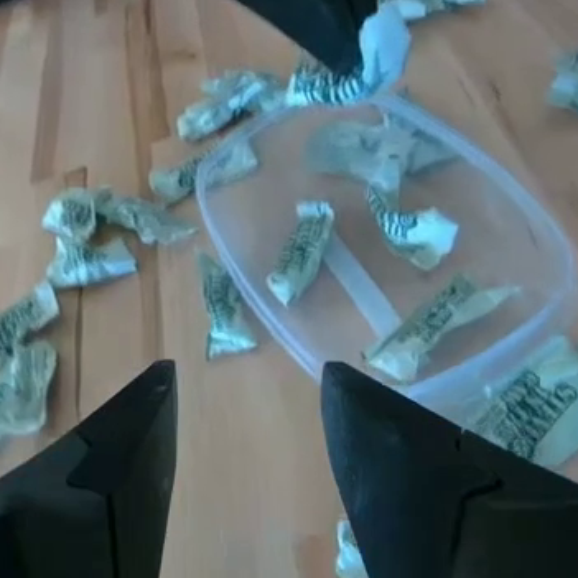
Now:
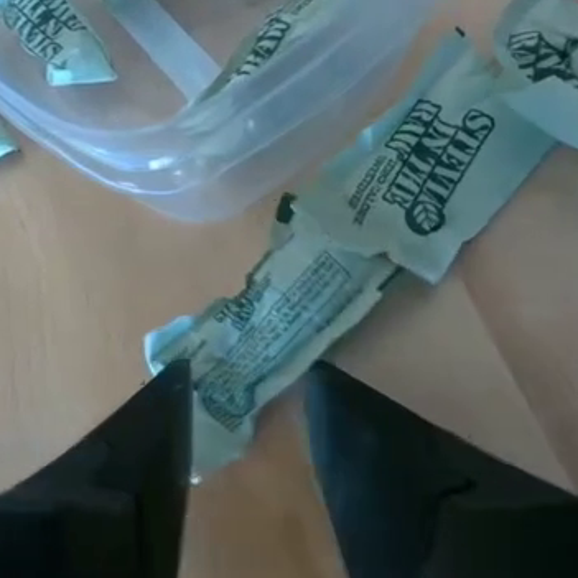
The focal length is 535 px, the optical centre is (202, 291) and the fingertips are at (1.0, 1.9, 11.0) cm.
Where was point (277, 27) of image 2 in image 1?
[444, 312]
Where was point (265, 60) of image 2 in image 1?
[434, 332]
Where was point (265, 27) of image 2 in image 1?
[435, 308]
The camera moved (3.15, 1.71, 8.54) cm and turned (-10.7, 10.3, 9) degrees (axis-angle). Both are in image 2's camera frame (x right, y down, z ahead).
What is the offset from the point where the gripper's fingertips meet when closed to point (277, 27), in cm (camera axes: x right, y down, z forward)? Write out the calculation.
In image 1: (444, 312)
Lens distortion: small
Corrected for the turn = (444, 312) rotated by (10.7, -10.3, -9) degrees = (331, 184)
Disparity in y = 184 - 27 = 157 px
Pixels from centre = 184 - 291 = -107 px
Depth = (focal length × move down - pixels from centre × move ahead) / disparity = (535 × 1.71 - (-107) × 8.54) / 157 = (914.85 - (-913.78)) / 157 = 1828.63 / 157 = 11.6 cm
Right of the camera = (x - centre x) × depth / focal length = (277 - 202) × 11.6 / 535 = 1.6 cm
Down from the camera = (y - centre y) × depth / focal length = (27 - 291) × 11.6 / 535 = -5.7 cm
From the fingertips = (right, down, depth) - fingertips = (1.6, -5.7, 11.6) - (1.0, 1.9, 11.0) = (0.6, -7.6, 0.6) cm
If I closed now, would that point be between the fingertips? no
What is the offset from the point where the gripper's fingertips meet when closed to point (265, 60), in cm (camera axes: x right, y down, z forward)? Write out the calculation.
In image 1: (434, 332)
Lens distortion: small
Corrected for the turn = (434, 332) rotated by (10.7, -10.3, -9) degrees = (324, 205)
Disparity in y = 205 - 60 = 145 px
Pixels from centre = 205 - 291 = -86 px
Depth = (focal length × move down - pixels from centre × move ahead) / disparity = (535 × 1.71 - (-86) × 8.54) / 145 = (914.85 - (-734.44)) / 145 = 1649.29 / 145 = 11.4 cm
Right of the camera = (x - centre x) × depth / focal length = (265 - 202) × 11.4 / 535 = 1.3 cm
Down from the camera = (y - centre y) × depth / focal length = (60 - 291) × 11.4 / 535 = -4.9 cm
From the fingertips = (right, down, depth) - fingertips = (1.3, -4.9, 11.4) - (1.0, 1.9, 11.0) = (0.3, -6.8, 0.4) cm
If I closed now, would that point be between the fingertips? no
